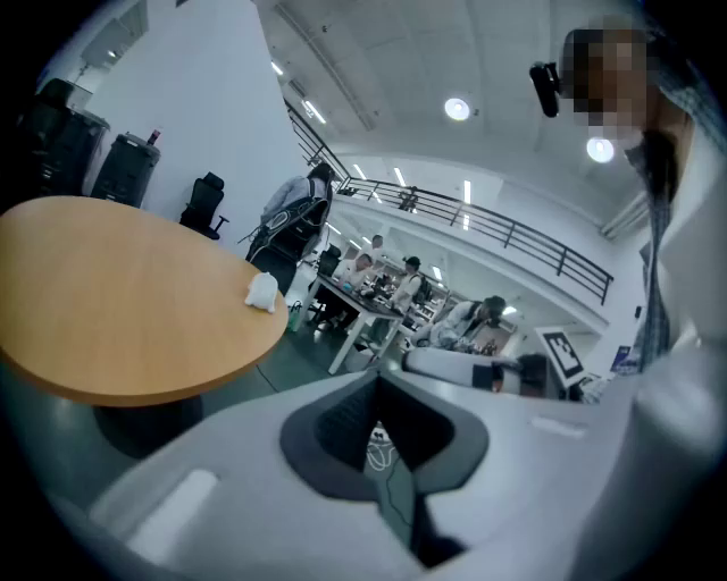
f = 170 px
When you look at this picture and think about how far things are from the camera, which would you say is nearer, point column 303, row 356 or point column 340, row 149?
[A] point column 303, row 356
[B] point column 340, row 149

[A] point column 303, row 356

When you look at this picture and think about how far things are from the camera, which would you say is nearer, point column 410, row 216 or point column 436, row 178?
[A] point column 436, row 178
[B] point column 410, row 216

[B] point column 410, row 216

When you look at this picture and think about how far things are from the camera, which would you say is nearer, point column 459, row 173 or point column 300, row 319?
[A] point column 459, row 173
[B] point column 300, row 319

[B] point column 300, row 319

At what distance from the camera does point column 512, row 193 appear?
[A] 7.9 m
[B] 4.4 m
[C] 13.9 m
[D] 2.5 m

[D] 2.5 m

